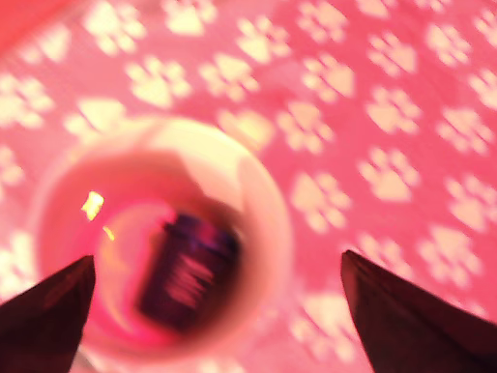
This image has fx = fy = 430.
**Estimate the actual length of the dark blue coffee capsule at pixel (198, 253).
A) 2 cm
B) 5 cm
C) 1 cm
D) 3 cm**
B)

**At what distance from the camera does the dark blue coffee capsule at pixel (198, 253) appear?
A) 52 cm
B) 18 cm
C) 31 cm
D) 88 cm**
B)

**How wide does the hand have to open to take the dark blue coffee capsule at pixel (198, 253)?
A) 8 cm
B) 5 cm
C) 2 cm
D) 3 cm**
D)

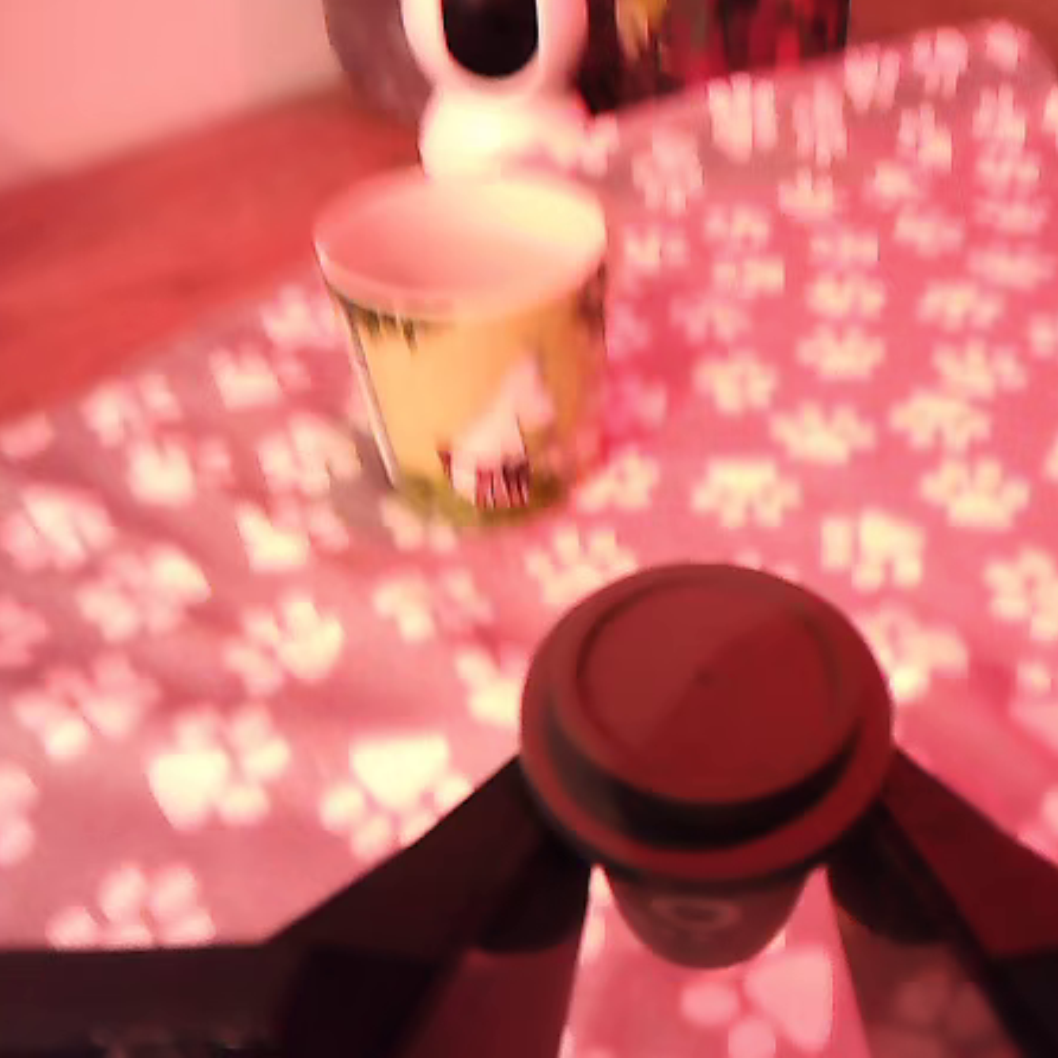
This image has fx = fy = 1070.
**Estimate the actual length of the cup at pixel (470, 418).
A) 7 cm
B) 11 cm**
B)

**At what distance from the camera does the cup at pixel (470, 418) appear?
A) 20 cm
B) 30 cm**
B)

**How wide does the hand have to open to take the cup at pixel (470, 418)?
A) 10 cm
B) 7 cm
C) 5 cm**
B)

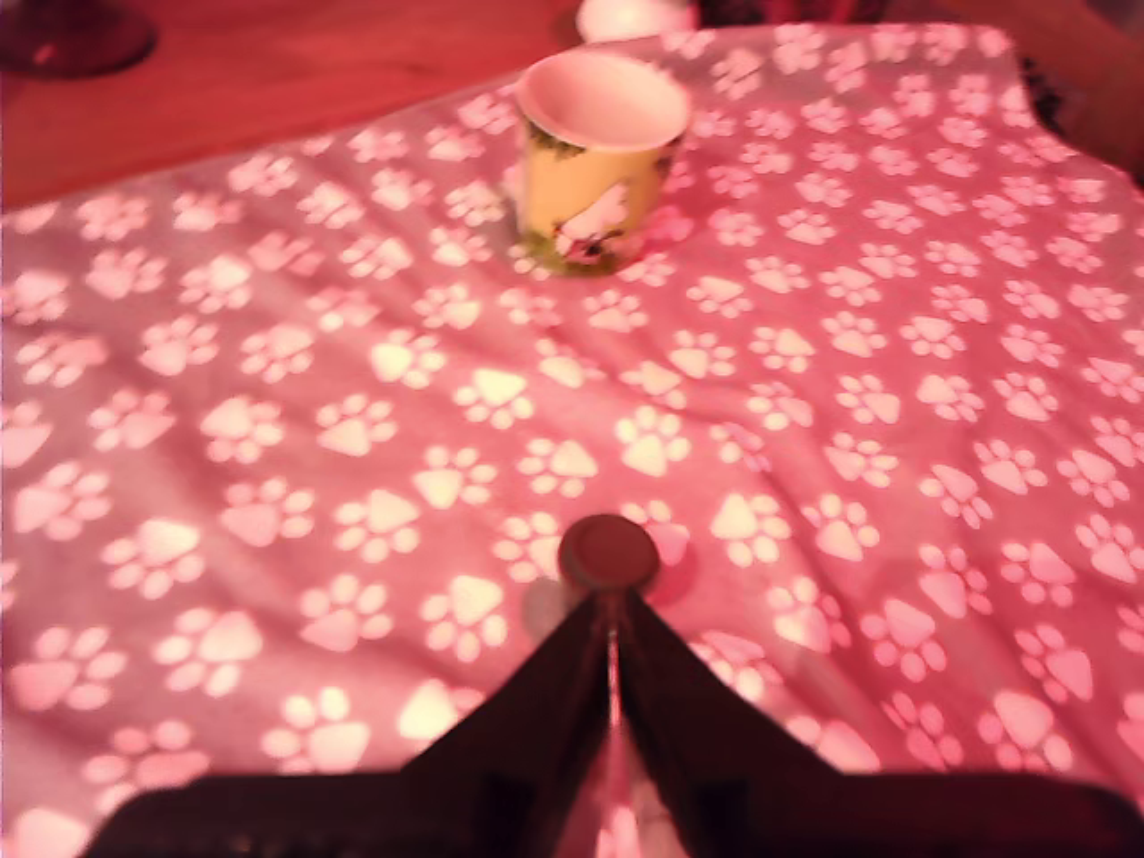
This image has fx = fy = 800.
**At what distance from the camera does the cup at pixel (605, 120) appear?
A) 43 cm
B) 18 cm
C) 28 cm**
A)

